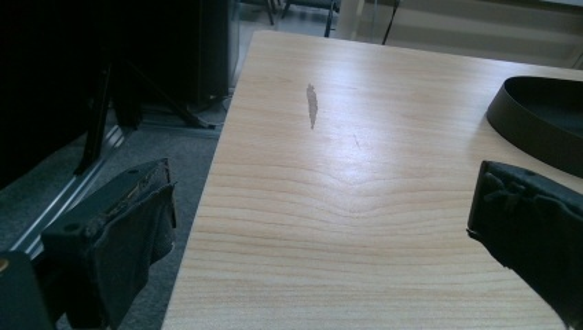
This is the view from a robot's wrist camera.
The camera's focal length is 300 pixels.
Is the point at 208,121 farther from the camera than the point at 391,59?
Yes

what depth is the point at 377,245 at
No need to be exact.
Looking through the camera, the point at 377,245 is about 17 cm away.

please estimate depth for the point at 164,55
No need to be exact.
By my estimate, the point at 164,55 is 120 cm from the camera.

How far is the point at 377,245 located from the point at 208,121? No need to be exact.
From the point at 377,245 to the point at 208,121 it is 130 cm.

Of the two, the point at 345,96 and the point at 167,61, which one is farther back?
As for the point at 345,96 and the point at 167,61, the farther away is the point at 167,61.

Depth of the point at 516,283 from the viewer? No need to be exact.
The scene depth at the point at 516,283 is 16 cm.

